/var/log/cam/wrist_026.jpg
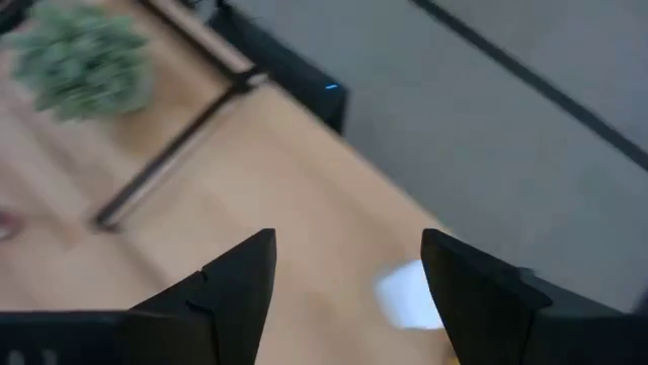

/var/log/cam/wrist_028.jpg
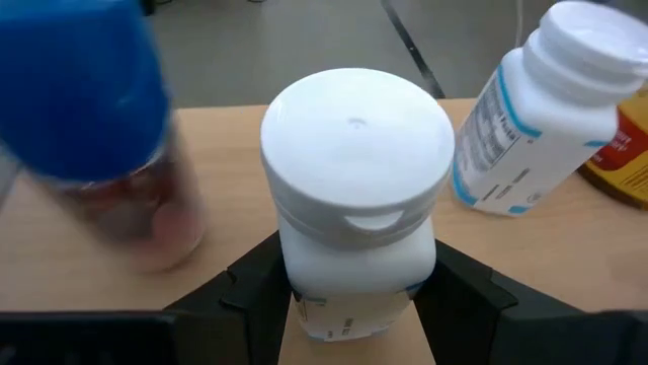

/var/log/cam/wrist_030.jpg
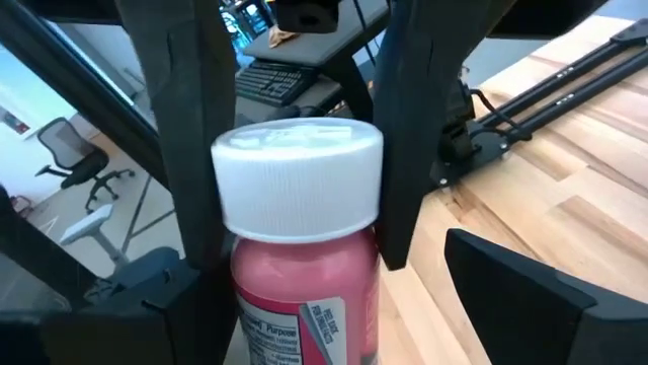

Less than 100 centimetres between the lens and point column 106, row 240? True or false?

False

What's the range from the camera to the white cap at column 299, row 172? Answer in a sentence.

The image puts the white cap at column 299, row 172 at a depth of 6.2 centimetres.

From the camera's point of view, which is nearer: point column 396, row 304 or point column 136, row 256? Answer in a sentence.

Of point column 396, row 304 and point column 136, row 256, the shallower in depth is point column 396, row 304.

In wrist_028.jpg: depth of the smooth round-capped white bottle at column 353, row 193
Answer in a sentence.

The z-distance from the camera to the smooth round-capped white bottle at column 353, row 193 is 6.2 centimetres.

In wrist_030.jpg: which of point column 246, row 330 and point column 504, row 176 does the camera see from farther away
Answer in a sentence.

Of point column 246, row 330 and point column 504, row 176, the one farther from the camera is point column 504, row 176.

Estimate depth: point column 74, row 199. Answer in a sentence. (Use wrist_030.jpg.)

From the look of it, point column 74, row 199 is 380.5 centimetres from the camera.

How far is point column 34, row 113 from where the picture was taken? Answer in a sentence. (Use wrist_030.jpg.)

The camera is separated from point column 34, row 113 by 370.4 centimetres.

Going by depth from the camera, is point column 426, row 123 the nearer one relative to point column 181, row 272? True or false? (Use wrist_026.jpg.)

False

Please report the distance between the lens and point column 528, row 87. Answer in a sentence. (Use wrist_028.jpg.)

Point column 528, row 87 appears at a camera distance of 11.7 centimetres.

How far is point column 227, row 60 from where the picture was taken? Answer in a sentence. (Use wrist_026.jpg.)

The distance from the camera to point column 227, row 60 is 48.0 centimetres.

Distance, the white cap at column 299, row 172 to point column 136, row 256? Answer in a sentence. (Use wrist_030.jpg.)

The 3D distance between the white cap at column 299, row 172 and point column 136, row 256 comes to 299.8 centimetres.

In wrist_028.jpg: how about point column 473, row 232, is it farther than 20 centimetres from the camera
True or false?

False

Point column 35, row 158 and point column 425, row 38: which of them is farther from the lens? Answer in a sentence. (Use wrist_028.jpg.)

Between point column 35, row 158 and point column 425, row 38, the more distant from the lens is point column 425, row 38.

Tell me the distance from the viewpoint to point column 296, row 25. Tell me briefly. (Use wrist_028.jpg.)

Point column 296, row 25 sits 210.3 centimetres from the camera.

